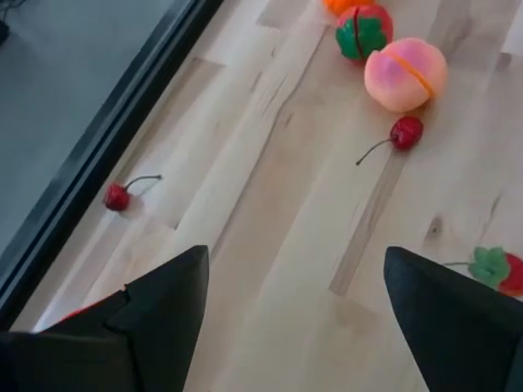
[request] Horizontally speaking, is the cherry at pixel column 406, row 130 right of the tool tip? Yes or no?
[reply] Yes.
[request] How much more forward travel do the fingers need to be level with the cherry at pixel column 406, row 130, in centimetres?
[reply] 15.9 cm.
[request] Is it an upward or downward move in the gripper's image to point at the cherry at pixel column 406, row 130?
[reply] Up.
